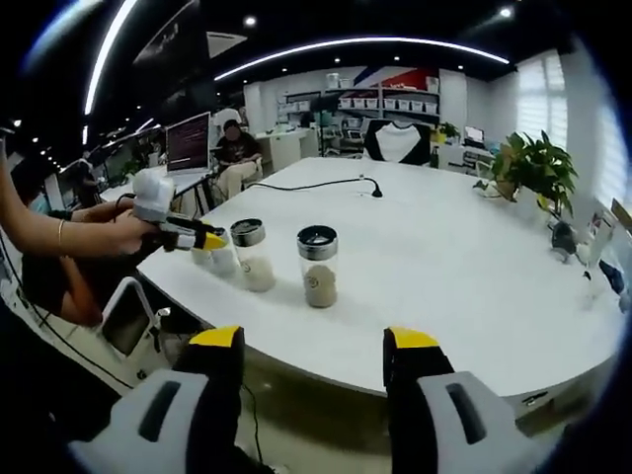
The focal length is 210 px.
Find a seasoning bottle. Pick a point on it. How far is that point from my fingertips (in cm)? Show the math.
Where the fingertips would meet: at (330, 321), depth ≈ 12.8 cm
Seasoning bottle: at (317, 239), depth ≈ 26.6 cm
Ahead = object depth - fingertip depth = 26.6 - 12.8 = 13.8 cm
Right of the fingertips ≈ -0.6 cm
Down from the fingertips ≈ -5.2 cm
Straight-line distance = sqrt(ahead^2 + right^2 + down^2) = sqrt(13.8^2 + (-0.6)^2 + (-5.2)^2) = 14.8 cm
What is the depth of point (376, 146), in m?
1.26
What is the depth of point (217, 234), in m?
0.36
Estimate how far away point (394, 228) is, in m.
0.50
